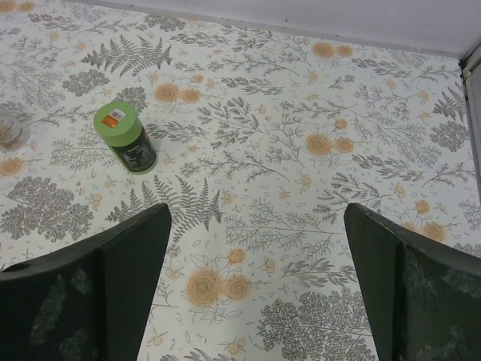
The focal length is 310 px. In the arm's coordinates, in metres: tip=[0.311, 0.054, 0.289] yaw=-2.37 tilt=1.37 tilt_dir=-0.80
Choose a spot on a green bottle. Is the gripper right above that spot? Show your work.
Green bottle: pixel (117, 124)
Spot straight below the gripper: (252, 293)
Offset right in the image ≈ -0.159 m
Offset up in the image ≈ 0.170 m
Image right, in the arm's axes = (cos(yaw), sin(yaw)) = (cos(-2.37), sin(-2.37)) = (-0.717, -0.697)
Image up, in the arm's axes = (-sin(yaw), cos(yaw)) = (0.697, -0.717)
Move = offset right × image right + offset up × image up = -0.159 × (-0.717, -0.697) + 0.170 × (0.697, -0.717) = (0.232, -0.011) m
Target = tip + move = (0.311, 0.054) + (0.232, -0.011) = (0.543, 0.043) m
Length of the move = √(0.232² + (-0.011)²) = 0.232 m
Lined up (within 0.02 m)? 0.232 ≥ 0.02, so no
